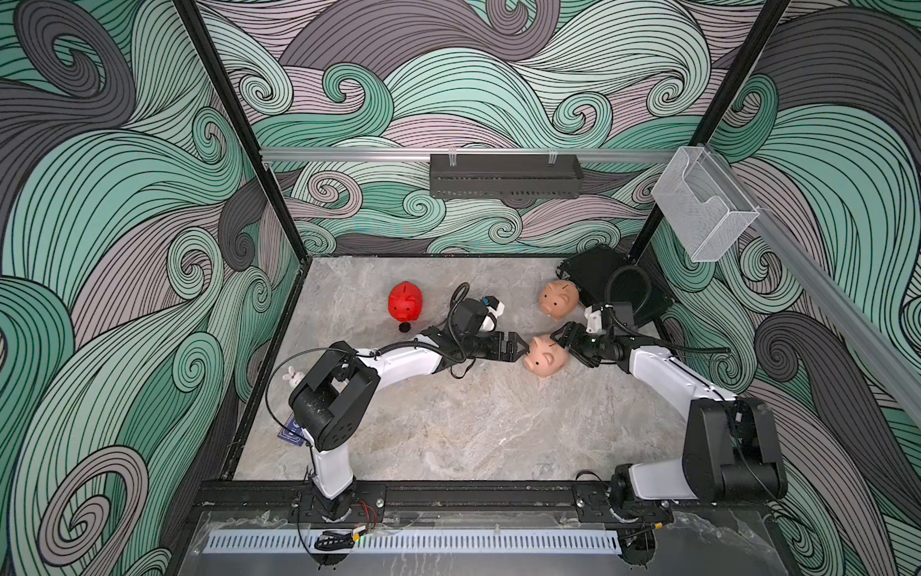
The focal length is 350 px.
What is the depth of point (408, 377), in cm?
59.8
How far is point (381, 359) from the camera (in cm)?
53.5
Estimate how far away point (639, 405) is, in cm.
89.7
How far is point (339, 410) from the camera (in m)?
0.47
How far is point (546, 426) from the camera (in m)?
0.86
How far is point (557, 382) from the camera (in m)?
0.93
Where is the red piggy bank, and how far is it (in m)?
(406, 303), 1.003 m
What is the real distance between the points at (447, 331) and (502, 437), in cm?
32.6
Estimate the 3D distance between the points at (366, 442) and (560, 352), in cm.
52.5
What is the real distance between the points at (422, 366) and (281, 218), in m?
0.79
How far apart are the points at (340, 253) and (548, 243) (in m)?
0.75
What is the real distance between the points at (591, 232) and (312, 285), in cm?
96.1
